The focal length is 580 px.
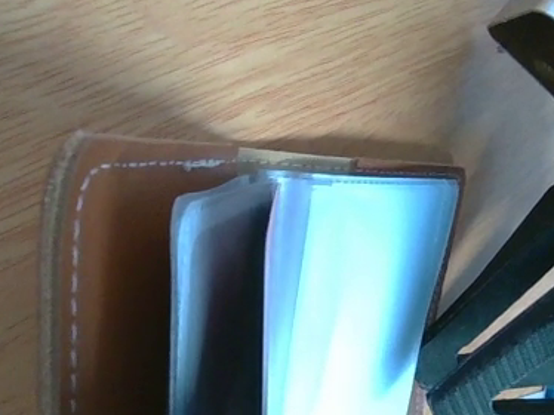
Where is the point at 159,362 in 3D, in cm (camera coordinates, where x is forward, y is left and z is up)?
(9.6, 2.0, -2.6)

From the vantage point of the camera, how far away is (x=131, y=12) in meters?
0.11

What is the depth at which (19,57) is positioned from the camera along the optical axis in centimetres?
9.4

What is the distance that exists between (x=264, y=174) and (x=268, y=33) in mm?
34

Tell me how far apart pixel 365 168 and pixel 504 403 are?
0.248ft

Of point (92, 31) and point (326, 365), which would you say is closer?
point (92, 31)

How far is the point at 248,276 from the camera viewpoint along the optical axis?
98 mm

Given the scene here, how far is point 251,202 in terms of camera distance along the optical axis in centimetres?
9.7

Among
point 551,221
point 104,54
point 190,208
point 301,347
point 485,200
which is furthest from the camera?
point 485,200

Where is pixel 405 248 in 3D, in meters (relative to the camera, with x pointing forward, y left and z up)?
(0.152, -0.033, -0.011)

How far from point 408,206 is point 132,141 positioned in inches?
3.05

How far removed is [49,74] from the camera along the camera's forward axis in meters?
0.10

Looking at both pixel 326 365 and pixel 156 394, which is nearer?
pixel 156 394

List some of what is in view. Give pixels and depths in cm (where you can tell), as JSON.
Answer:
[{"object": "card holder", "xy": [108, 353], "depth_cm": 8.9}, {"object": "clear sleeves", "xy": [360, 309]}]

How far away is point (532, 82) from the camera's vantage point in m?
0.21

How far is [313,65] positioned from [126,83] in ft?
0.16

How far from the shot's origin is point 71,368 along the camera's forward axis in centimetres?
8.6

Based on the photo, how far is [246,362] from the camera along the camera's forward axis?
0.10 metres
